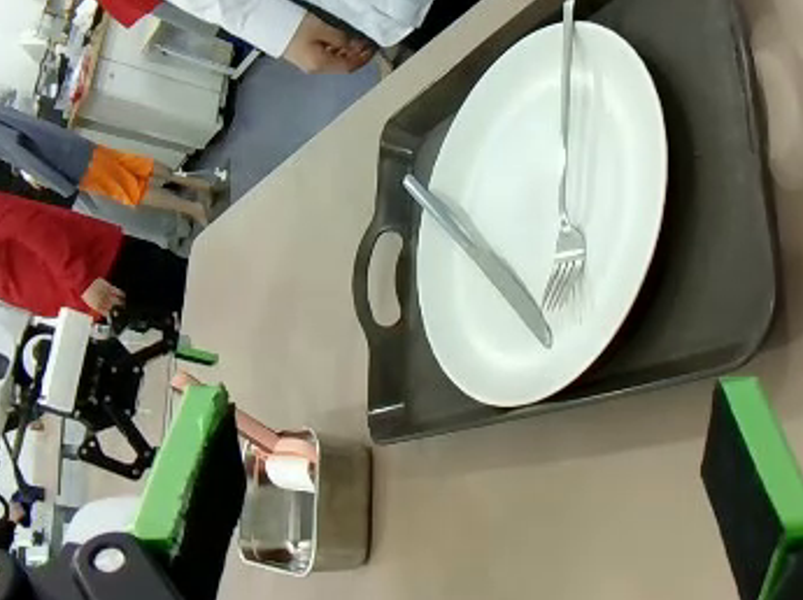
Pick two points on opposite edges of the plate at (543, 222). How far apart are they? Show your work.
Physical span ≈ 25.5 cm
Opposite edges: (485, 404), (599, 25)
Span in the image = √((599 - 485)² + (404 - 25)²) = 396 px
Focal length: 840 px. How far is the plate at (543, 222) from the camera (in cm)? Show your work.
Depth = focal length × physical span / span in the image = 840 × 25.5 / 396 = 54.1 cm
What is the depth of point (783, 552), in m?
0.096
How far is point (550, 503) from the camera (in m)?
0.495
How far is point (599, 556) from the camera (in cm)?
45.0
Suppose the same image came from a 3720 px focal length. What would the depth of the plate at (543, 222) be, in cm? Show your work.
Depth = focal length × physical span / span in the image = 3720 × 25.5 / 396 = 239.5 cm
